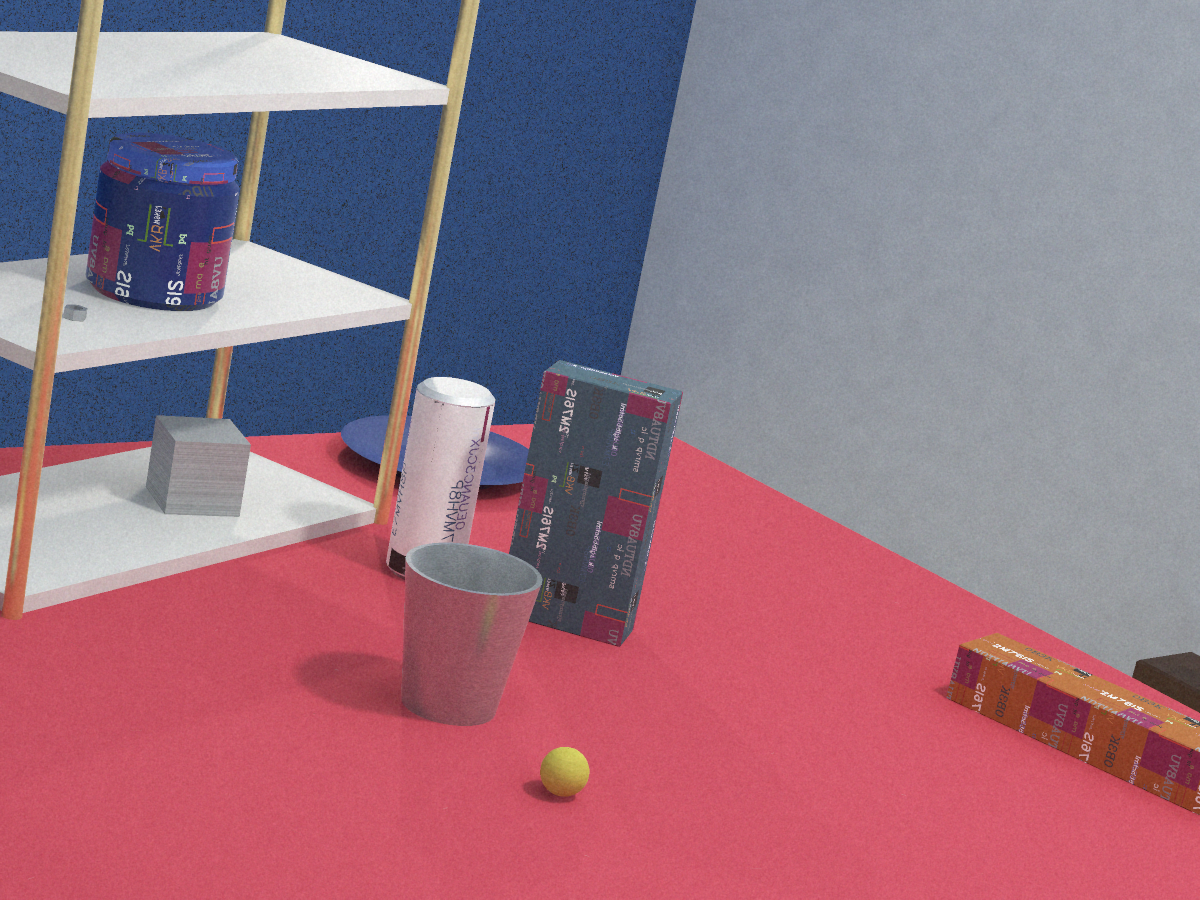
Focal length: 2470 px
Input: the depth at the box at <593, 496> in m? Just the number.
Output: 1.6
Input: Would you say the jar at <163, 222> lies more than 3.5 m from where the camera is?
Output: no
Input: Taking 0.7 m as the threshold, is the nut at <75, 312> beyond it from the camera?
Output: yes
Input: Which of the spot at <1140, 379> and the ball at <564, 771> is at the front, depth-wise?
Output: ball at <564, 771>
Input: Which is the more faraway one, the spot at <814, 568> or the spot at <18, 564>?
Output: spot at <814, 568>
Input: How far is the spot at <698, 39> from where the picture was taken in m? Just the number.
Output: 4.9
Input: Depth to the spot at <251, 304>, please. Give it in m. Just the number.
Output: 1.6
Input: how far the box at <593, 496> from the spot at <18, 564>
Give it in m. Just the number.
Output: 0.4
